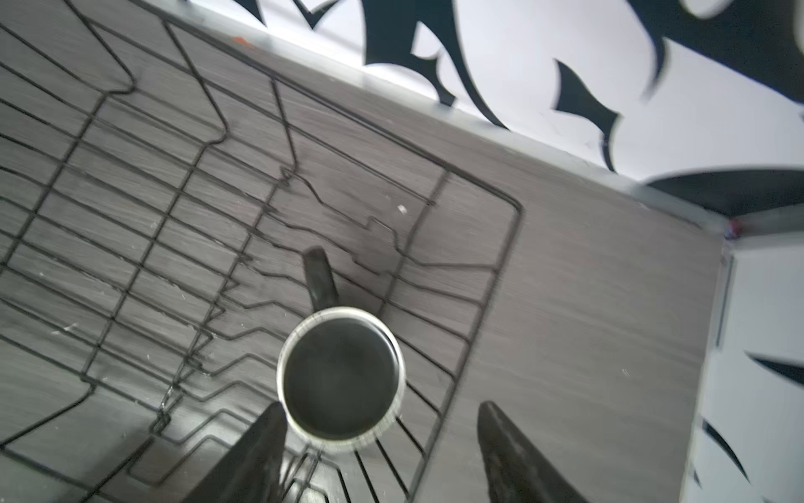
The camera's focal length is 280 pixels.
In the camera image, which side of the hand is the dish rack at (180,166) on: right or left? Answer in JSON.
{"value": "left"}

To get to the dish rack at (180,166), what vertical direction in the photo does the black mug need to move in? Answer in JSON.
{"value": "up"}

are my fingertips left of the black mug? Answer in JSON.
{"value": false}

Advancing 0.5 m: do the gripper fingertips stop short of the dish rack at (180,166)? Answer in JSON.
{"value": false}

